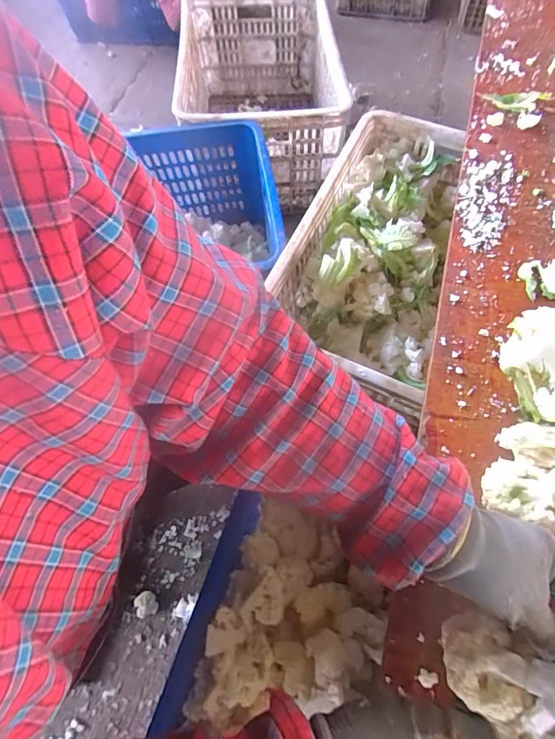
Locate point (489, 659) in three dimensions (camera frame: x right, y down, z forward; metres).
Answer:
(0.152, 0.201, 0.318)

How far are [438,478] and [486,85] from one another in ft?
2.308

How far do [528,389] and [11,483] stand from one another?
0.411m

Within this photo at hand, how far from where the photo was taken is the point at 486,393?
44.6 cm

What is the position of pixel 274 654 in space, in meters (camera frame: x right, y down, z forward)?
(0.001, 0.271, 0.455)

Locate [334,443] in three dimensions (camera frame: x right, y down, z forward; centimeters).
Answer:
(4.0, 4.7, 28.9)

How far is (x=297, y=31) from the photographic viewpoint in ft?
3.301

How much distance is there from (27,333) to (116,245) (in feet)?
0.152

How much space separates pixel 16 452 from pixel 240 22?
3.959ft

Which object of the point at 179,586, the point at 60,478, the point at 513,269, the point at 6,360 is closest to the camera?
the point at 6,360

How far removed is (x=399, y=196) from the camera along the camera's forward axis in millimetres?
696

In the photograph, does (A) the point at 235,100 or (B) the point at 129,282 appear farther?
(A) the point at 235,100

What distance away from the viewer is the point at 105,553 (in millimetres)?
271

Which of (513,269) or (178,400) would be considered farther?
(513,269)

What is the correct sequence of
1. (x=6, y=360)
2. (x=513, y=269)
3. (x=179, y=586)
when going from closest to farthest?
(x=6, y=360) < (x=513, y=269) < (x=179, y=586)

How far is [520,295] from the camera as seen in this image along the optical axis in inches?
19.07

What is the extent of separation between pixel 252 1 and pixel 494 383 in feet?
3.631

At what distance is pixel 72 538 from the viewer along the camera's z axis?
0.254 m

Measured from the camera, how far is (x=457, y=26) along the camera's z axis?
1204mm

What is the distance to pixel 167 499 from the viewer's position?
787 millimetres

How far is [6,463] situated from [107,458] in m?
0.043

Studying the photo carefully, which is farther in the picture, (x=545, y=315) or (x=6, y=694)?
(x=545, y=315)

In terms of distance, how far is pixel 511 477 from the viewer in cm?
38.5
